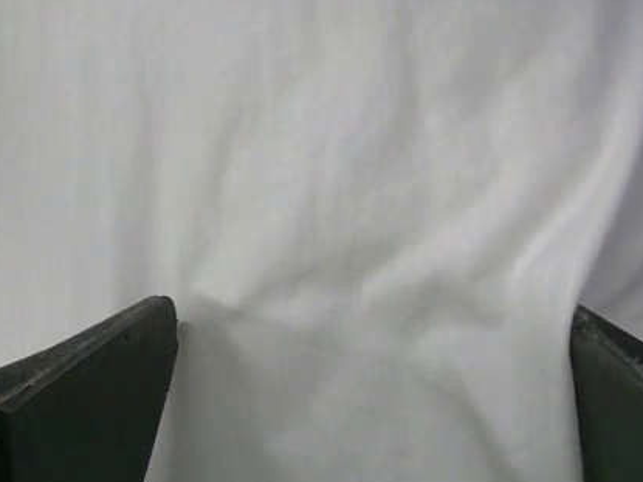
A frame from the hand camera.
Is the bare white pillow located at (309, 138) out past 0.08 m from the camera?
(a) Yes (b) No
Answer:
a
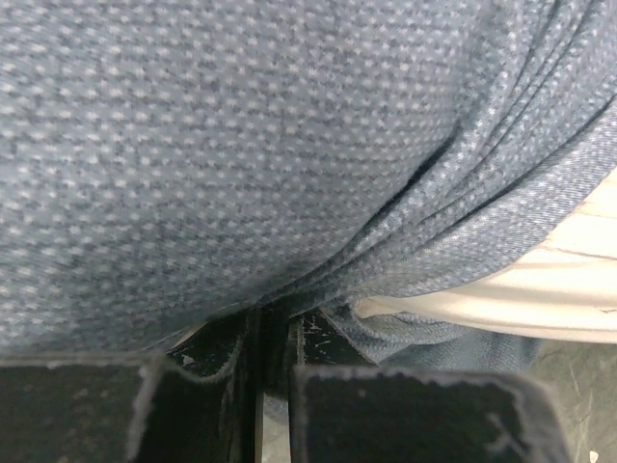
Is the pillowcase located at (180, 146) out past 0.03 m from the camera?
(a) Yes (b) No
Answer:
a
